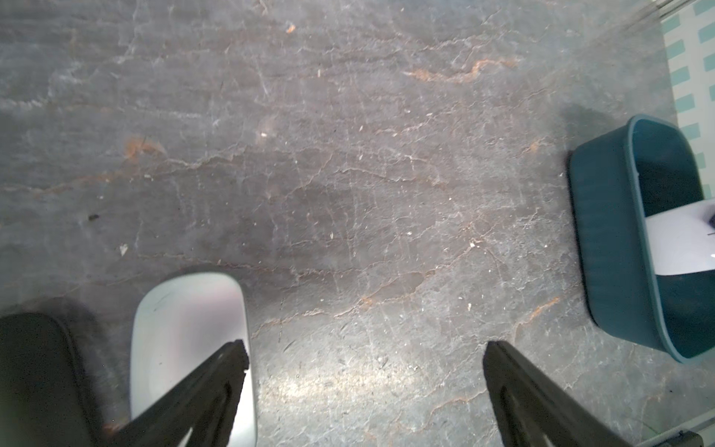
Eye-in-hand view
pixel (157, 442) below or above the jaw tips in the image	Below
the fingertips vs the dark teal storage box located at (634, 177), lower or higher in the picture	Lower
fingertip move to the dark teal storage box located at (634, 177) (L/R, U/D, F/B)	Right: 273 mm; up: 8 mm; forward: 176 mm
